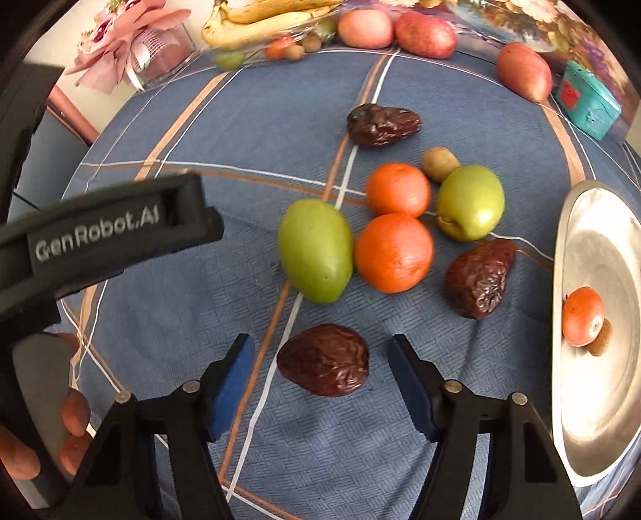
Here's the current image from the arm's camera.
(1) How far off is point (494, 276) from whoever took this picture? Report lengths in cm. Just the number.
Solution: 9.6
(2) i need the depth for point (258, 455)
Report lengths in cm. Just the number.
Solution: 11.4
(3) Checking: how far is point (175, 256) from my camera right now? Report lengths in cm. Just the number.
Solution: 16.4
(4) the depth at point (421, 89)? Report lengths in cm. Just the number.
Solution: 16.6
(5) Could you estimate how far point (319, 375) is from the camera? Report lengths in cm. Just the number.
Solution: 10.0
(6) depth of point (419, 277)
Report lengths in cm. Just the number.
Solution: 11.1
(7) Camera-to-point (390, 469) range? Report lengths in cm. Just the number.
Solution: 10.0
